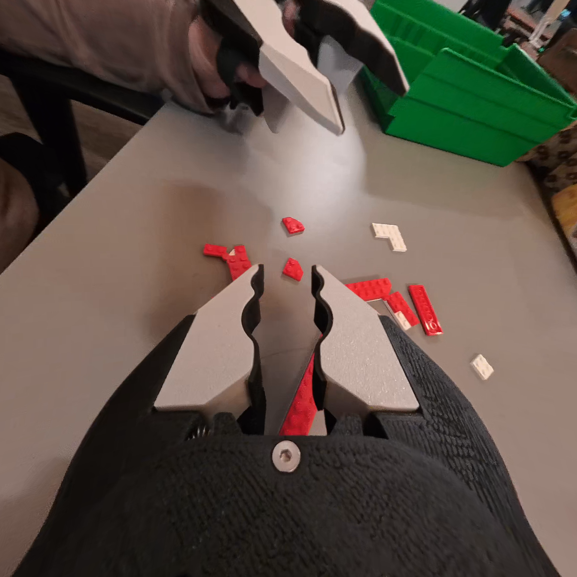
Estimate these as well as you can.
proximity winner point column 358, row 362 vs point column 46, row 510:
point column 358, row 362
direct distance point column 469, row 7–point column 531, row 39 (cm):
97.6
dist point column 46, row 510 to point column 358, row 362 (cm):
15.1
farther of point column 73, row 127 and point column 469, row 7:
point column 469, row 7
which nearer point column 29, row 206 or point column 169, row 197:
point column 169, row 197
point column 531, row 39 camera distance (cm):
226.3
